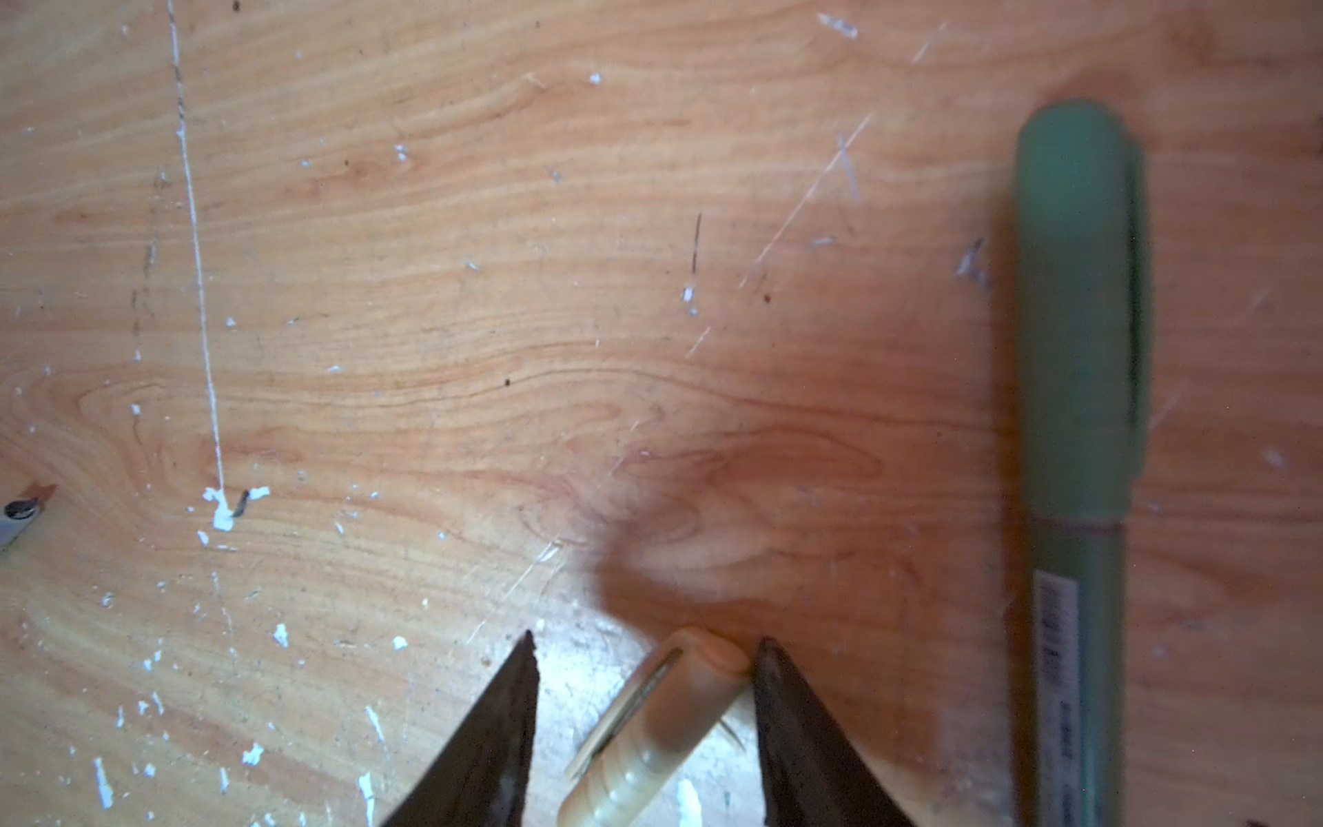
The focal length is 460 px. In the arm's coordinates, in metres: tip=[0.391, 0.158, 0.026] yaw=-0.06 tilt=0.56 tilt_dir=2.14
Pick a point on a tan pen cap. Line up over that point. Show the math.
Tan pen cap: at (657, 723)
Spot straight below the gripper: (660, 652)
Offset right in the picture ≈ 0.002 m
Offset up in the picture ≈ -0.011 m
Picture right, in the arm's axes = (cos(yaw), sin(yaw)) = (cos(-0.06), sin(-0.06)) = (0.998, -0.060)
Picture up, in the arm's axes = (-sin(yaw), cos(yaw)) = (0.060, 0.998)
Move = offset right · picture right + offset up · picture up = 0.002 · (0.998, -0.060) + (-0.011) · (0.060, 0.998) = (0.001, -0.011) m
New position = tip + move = (0.391, 0.158) + (0.001, -0.011) = (0.392, 0.147) m
Length of the move = √(0.001² + (-0.011)²) = 0.011 m
Lined up before the move (within 0.02 m)? 0.011 < 0.02, so yes
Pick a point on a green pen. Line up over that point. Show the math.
Green pen: at (1075, 681)
Spot straight below the gripper: (660, 652)
Offset right in the picture ≈ 0.069 m
Offset up in the picture ≈ 0.011 m (as if seen from straight overhead; perspective puts the point's pixel below the landing spot)
Picture right, in the arm's axes = (cos(yaw), sin(yaw)) = (cos(-0.06), sin(-0.06)) = (0.998, -0.060)
Picture up, in the arm's axes = (-sin(yaw), cos(yaw)) = (0.060, 0.998)
Move = offset right · picture right + offset up · picture up = 0.069 · (0.998, -0.060) + 0.011 · (0.060, 0.998) = (0.070, 0.007) m
New position = tip + move = (0.391, 0.158) + (0.070, 0.007) = (0.461, 0.165) m
Length of the move = √(0.070² + 0.007²) = 0.070 m
Lined up before the move (within 0.02 m)? 0.070 ≥ 0.02, so no
